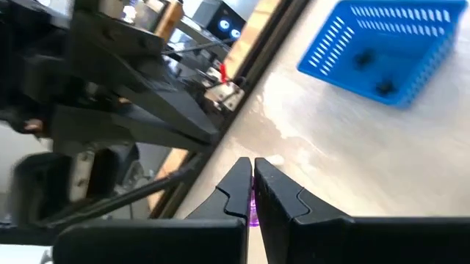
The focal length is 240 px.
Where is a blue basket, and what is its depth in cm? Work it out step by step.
Location: (393, 48)
Edge pixels: (327, 14), (444, 60)
Span in pixels = sqrt((444 - 327)**2 + (60 - 14)**2) = 126 px
Real span ~ 15.1 cm
Depth = focal length * real span / span in pixels = 240 * 15.1 / 126 = 28.8 cm
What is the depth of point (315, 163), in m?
0.341
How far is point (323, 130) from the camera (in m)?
0.349
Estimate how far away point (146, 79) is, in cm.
11.8
